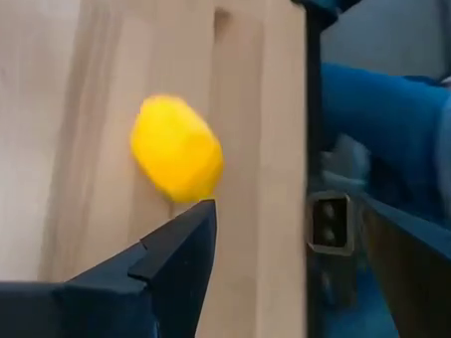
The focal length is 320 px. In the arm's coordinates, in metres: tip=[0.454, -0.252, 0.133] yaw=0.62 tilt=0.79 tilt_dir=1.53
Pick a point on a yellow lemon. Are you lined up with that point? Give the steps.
Yellow lemon: at (176, 148)
Where the gripper would land if lowered vertically: (173, 230)
Gap right in the picture ~ -0.015 m
Gap up in the picture ~ 0.043 m
Picture right, in the arm's axes = (cos(yaw), sin(yaw)) = (cos(0.62), sin(0.62)) = (0.814, 0.581)
Picture up, in the arm's axes = (-sin(yaw), cos(yaw)) = (-0.581, 0.814)
Move = gap right * picture right + gap up * picture up = -0.015 * (0.814, 0.581) + 0.043 * (-0.581, 0.814) = (-0.037, 0.026) m
Goal = tip + move = (0.454, -0.252) + (-0.037, 0.026) = (0.417, -0.226) m
Length of the move = sqrt((-0.037)**2 + 0.026**2) = 0.045 m
Lined up (within 0.02 m)? 0.045 >= 0.02, so no
